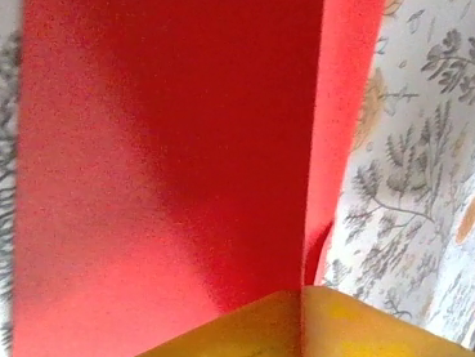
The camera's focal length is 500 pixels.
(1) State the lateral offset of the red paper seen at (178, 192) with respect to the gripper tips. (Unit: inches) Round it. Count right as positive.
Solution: -1
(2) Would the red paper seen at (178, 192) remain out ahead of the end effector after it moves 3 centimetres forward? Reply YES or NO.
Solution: NO
